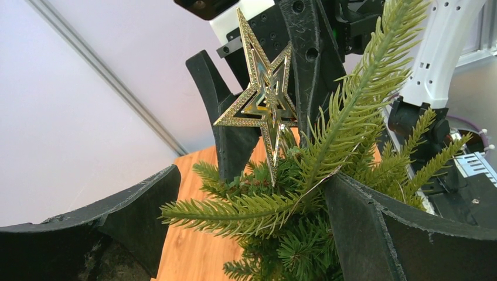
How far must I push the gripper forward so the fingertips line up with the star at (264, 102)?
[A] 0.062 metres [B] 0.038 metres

[B] 0.038 metres

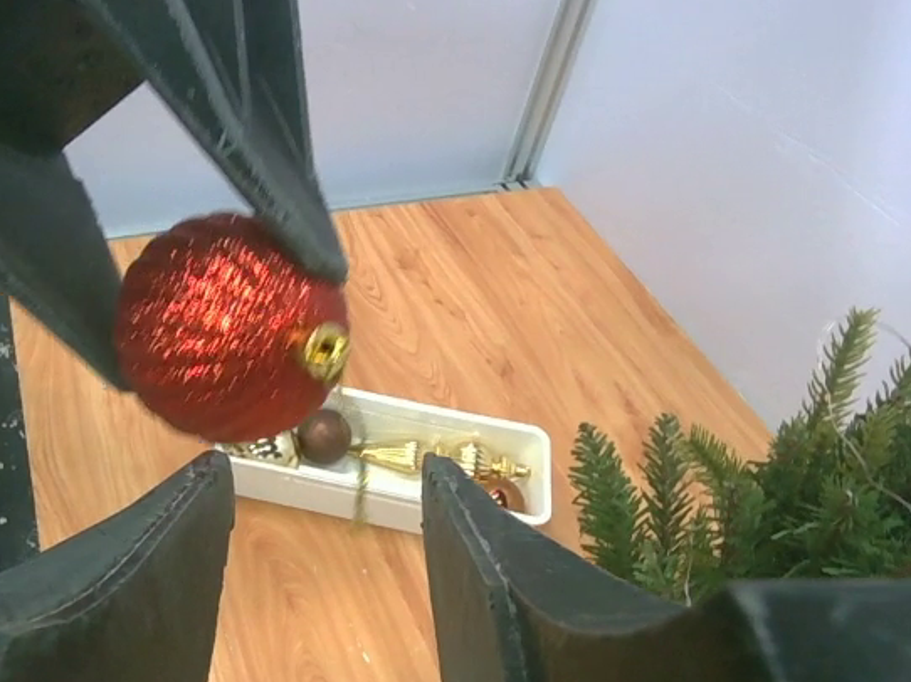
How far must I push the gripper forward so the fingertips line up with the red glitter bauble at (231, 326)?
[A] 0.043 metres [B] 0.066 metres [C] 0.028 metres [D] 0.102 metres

[C] 0.028 metres

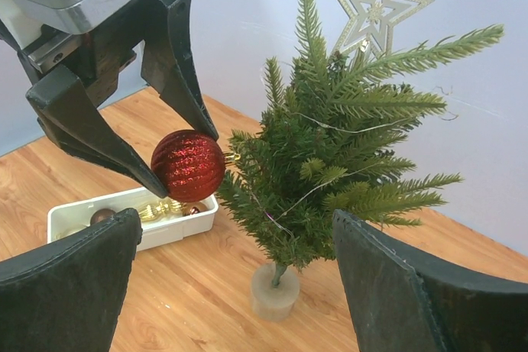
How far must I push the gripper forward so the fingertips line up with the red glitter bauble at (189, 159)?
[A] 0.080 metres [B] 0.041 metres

[A] 0.080 metres

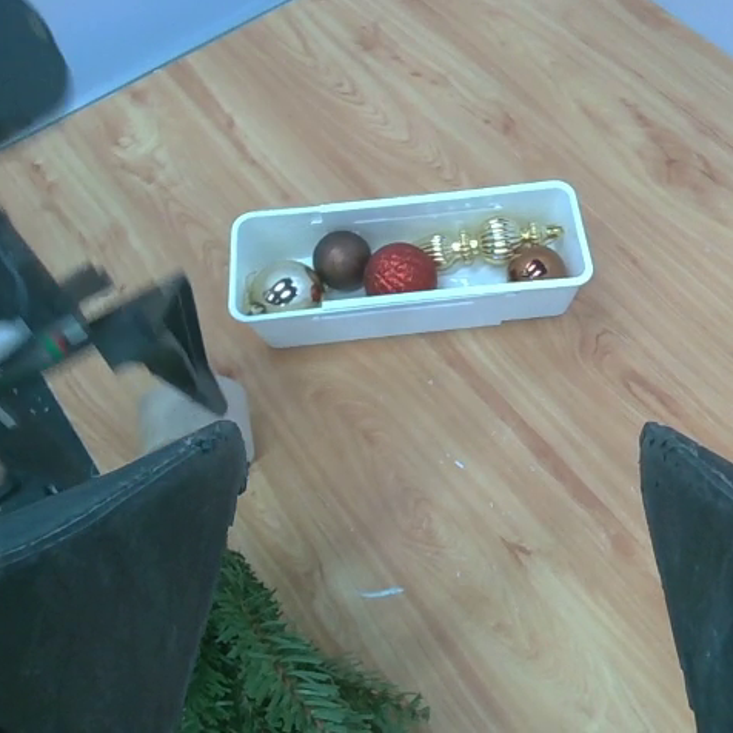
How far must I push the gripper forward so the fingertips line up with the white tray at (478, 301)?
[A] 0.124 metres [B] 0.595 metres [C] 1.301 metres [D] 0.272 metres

[D] 0.272 metres

